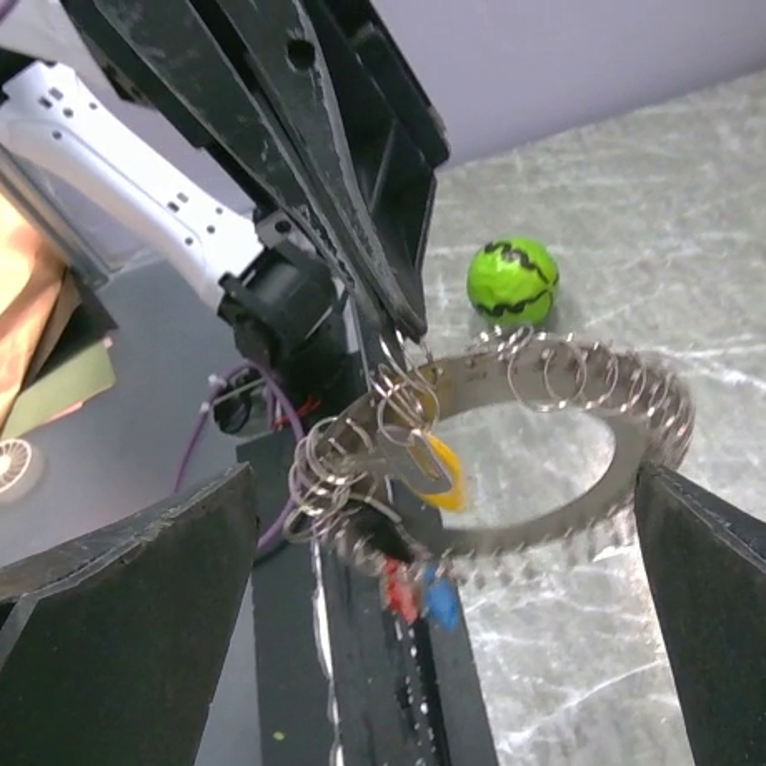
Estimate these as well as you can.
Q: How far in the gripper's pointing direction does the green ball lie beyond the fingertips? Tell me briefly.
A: 13.6 in.
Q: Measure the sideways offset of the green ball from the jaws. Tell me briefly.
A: 1.6 in right, more or less.
